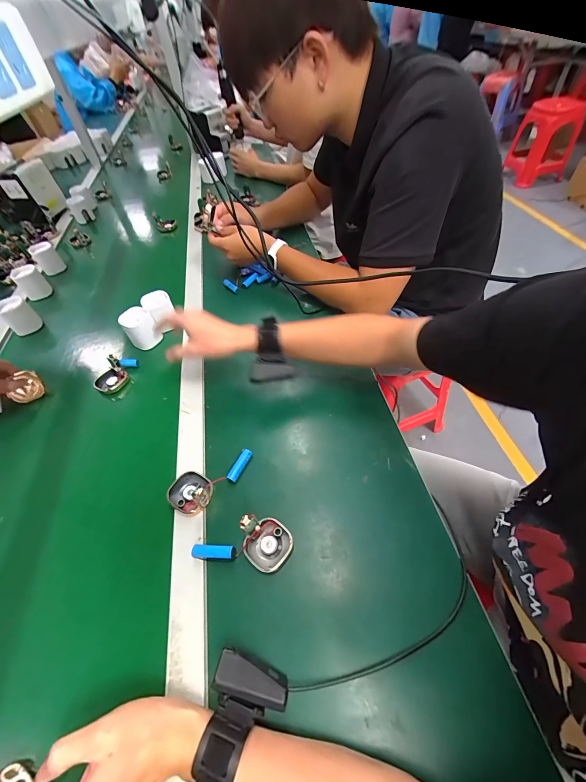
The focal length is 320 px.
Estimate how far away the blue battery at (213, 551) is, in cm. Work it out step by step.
Opposite edges: (191, 552), (236, 553)
Actual size: about 5.6 cm
Size in pixels = sqrt((236 - 191)^2 + (553 - 552)^2) = 45 px
Distance = focal length * actual size / size in pixels = 320 * 5.6 / 45 = 39.8 cm
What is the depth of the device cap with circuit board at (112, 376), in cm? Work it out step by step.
Opposite edges: (119, 359), (101, 393)
Actual size: about 7.1 cm
Size in pixels = sqrt((119 - 101)^2 + (393 - 359)^2) = 38 px
Distance = focal length * actual size / size in pixels = 320 * 7.1 / 38 = 59.8 cm
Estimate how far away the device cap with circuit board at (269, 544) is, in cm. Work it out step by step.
Opposite edges: (266, 517), (266, 574)
Actual size: about 6.8 cm
Size in pixels = 574 - 517 = 57 px
Distance = focal length * actual size / size in pixels = 320 * 6.8 / 57 = 38.2 cm
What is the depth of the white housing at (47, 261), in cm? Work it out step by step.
Opposite edges: (36, 243), (58, 274)
Actual size: about 10.6 cm
Size in pixels = sqrt((58 - 36)^2 + (274 - 243)^2) = 38 px
Distance = focal length * actual size / size in pixels = 320 * 10.6 / 38 = 89.3 cm
